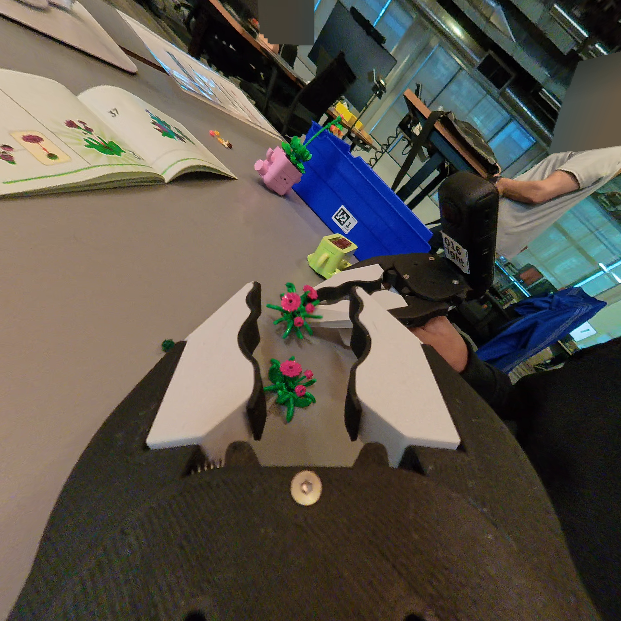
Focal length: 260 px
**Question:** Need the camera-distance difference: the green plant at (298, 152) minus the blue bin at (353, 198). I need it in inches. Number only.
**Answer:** -2.4

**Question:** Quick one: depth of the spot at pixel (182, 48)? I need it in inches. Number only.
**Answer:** 121.5

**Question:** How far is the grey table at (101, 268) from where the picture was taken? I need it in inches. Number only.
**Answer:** 6.3

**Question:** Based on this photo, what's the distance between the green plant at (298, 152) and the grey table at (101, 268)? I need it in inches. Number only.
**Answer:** 12.4

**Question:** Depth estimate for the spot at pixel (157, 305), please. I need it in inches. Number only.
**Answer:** 6.6

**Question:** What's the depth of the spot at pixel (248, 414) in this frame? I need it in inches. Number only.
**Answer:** 2.7

